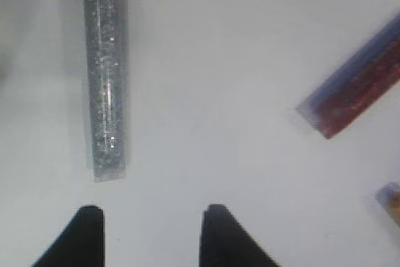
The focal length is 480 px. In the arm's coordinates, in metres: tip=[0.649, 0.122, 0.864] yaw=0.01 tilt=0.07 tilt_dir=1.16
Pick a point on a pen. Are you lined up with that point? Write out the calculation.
Pen: at (102, 69)
Where the gripper would land: (144, 120)
Error right in the image: about -0.018 m
Error up in the image: about 0.023 m
Image right, in the arm's axes = (cos(yaw), sin(yaw)) = (cos(0.01), sin(0.01)) = (1.000, 0.010)
Image up, in the arm's axes = (-sin(yaw), cos(yaw)) = (-0.010, 1.000)
Move = error right * image right + error up * image up = -0.018 * (1.000, 0.010) + 0.023 * (-0.010, 1.000) = (-0.018, 0.023) m
New position = tip + move = (0.649, 0.122) + (-0.018, 0.023) = (0.631, 0.145) m
Distance to move = sqrt((-0.018)^2 + 0.023^2) = 0.029 m
Lined up (within 0.02 m)? 0.029 >= 0.02, so no
